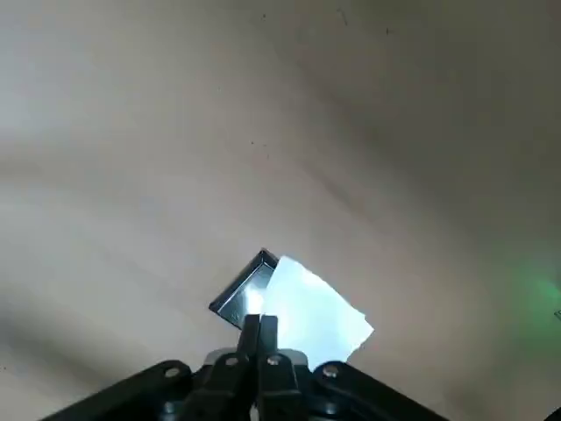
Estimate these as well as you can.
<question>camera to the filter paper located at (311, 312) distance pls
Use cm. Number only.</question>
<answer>17.1</answer>
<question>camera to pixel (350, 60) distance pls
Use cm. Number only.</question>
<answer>43.8</answer>
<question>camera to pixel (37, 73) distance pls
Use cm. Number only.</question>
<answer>41.9</answer>
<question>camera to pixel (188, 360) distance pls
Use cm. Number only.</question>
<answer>58.2</answer>
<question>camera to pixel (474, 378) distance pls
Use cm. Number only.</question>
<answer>63.9</answer>
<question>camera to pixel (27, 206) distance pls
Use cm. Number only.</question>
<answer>47.5</answer>
